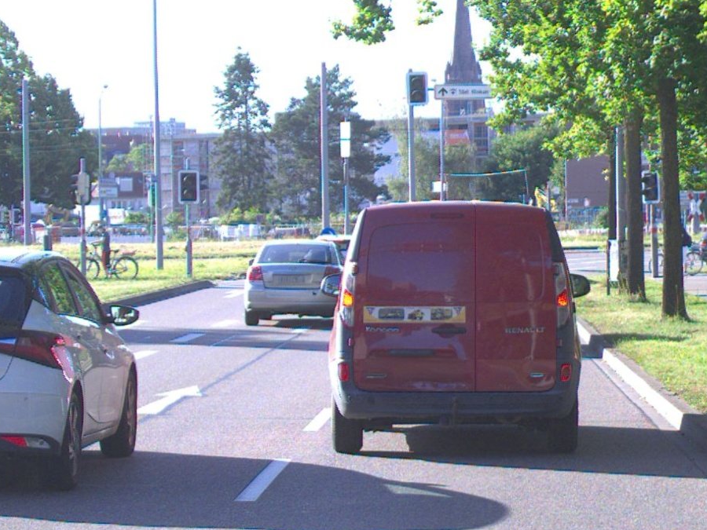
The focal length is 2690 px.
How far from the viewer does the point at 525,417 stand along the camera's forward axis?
1802 cm

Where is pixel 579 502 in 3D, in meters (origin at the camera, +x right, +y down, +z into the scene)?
(1.30, 1.36, 15.50)

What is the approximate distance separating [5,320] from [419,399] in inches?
154

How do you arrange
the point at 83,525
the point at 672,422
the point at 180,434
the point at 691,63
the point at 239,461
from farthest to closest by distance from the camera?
1. the point at 691,63
2. the point at 672,422
3. the point at 180,434
4. the point at 239,461
5. the point at 83,525

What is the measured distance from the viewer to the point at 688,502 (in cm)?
1546

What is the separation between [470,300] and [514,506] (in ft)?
10.5

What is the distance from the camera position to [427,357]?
18025 millimetres

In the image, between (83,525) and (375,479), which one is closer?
(83,525)

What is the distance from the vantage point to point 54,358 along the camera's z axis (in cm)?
1518

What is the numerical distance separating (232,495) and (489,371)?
8.90 feet

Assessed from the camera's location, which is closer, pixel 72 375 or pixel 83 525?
pixel 83 525

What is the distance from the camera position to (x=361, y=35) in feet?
118

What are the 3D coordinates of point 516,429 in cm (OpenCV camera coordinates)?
(114, 114, 1889)

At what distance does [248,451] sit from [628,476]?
3234mm

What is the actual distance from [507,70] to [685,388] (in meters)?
41.0

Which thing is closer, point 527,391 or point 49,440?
point 49,440

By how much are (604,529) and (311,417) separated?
30.2 ft

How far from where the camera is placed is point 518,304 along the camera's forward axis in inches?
709

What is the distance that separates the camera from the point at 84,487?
1566 centimetres

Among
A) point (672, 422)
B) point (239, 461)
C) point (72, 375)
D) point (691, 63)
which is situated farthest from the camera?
point (691, 63)

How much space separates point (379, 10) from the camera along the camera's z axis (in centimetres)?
3605

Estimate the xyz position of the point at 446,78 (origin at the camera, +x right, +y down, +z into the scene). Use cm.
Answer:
(273, -545, 7889)

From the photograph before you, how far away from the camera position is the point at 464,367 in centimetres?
1801
